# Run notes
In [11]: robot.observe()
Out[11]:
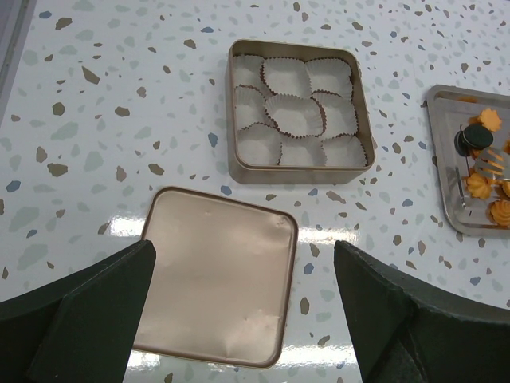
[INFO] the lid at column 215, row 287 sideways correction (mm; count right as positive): -44
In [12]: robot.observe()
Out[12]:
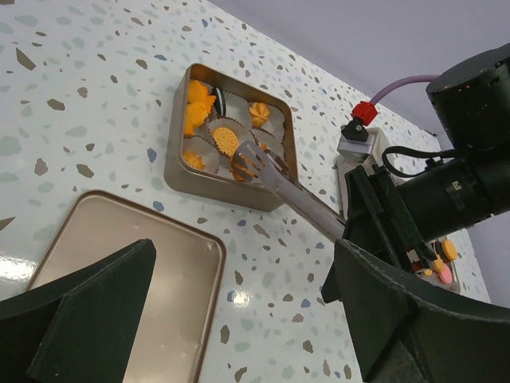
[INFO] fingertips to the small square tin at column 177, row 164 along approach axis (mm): 194
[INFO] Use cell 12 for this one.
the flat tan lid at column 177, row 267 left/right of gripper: left
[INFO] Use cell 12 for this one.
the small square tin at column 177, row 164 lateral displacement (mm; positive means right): -90
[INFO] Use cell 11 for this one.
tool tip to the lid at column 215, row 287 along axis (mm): 81
